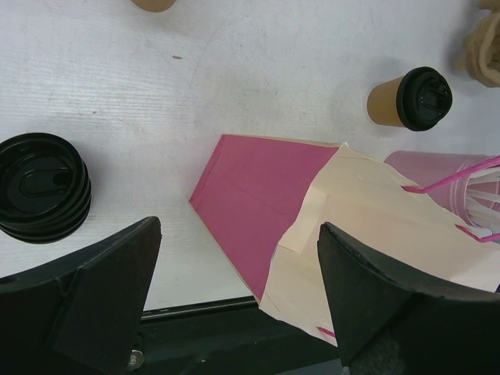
If this picture were projected onto a translucent screen, which side would the lid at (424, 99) be on for someone watching from behind it: left or right? -> left
If a spotlight crossed the photo starting at the left edge, would it light the lid before or after lighting the centre? -> after
